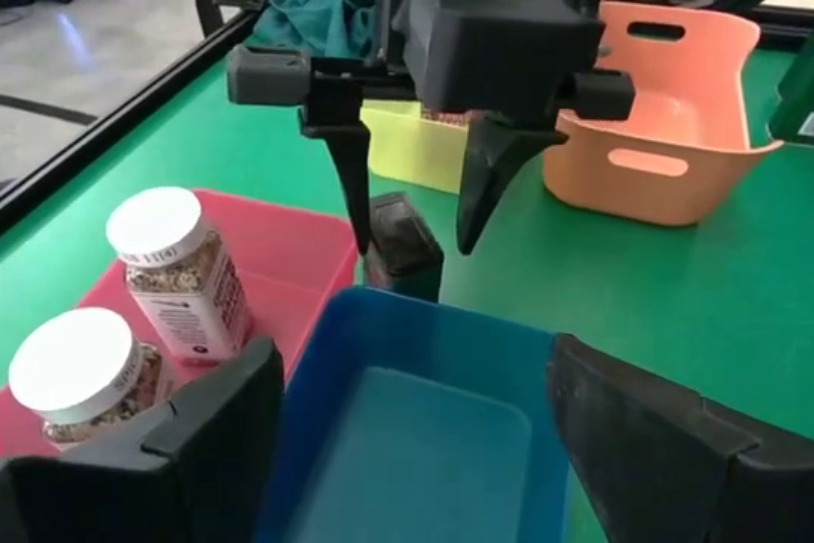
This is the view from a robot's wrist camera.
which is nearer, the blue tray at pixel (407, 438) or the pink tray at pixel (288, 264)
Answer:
The blue tray
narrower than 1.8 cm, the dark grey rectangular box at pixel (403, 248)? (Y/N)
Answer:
N
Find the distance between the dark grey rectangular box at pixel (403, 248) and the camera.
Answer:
249 mm
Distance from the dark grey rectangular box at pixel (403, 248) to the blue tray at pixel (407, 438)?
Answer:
105 mm
